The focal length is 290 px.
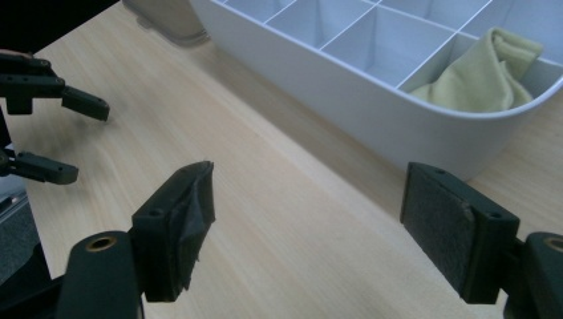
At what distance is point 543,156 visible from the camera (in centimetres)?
17.9

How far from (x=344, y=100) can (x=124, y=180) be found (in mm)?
202

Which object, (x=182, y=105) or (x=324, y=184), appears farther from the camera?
(x=182, y=105)

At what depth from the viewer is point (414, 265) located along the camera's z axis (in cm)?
16.6

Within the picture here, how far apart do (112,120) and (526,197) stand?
0.356 metres

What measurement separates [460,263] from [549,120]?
0.599 feet

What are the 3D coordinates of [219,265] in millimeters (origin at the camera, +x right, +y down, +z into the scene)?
(-41, 71, 194)

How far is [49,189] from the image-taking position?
0.272 meters

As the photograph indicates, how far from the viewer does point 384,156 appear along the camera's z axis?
0.200 metres

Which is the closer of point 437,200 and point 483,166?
point 437,200

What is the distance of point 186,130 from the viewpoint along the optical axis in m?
0.269

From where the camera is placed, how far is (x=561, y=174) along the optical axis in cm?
17.1

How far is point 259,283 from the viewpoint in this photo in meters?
0.182

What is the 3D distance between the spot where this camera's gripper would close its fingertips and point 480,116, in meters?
0.077

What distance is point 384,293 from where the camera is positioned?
16.3 centimetres

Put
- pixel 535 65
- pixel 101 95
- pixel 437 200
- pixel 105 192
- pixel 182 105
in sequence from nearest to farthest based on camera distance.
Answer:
pixel 437 200, pixel 535 65, pixel 105 192, pixel 182 105, pixel 101 95

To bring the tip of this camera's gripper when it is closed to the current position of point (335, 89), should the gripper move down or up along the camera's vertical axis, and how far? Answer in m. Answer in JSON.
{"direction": "up", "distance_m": 0.050}

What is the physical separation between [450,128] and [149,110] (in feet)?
0.893

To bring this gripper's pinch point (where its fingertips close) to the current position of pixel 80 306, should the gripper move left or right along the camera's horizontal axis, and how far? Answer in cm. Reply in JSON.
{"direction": "left", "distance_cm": 4.2}

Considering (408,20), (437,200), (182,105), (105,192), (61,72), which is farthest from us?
(61,72)

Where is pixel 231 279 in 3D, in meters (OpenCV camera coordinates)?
(-0.032, 0.078, 0.187)

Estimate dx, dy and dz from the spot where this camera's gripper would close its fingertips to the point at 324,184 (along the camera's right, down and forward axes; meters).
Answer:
(0.022, 0.011, 0.094)

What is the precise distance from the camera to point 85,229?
0.780 ft

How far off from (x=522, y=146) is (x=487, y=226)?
0.163 m

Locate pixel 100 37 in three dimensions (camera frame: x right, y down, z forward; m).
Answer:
(-0.257, -0.172, 0.407)

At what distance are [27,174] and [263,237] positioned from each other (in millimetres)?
196
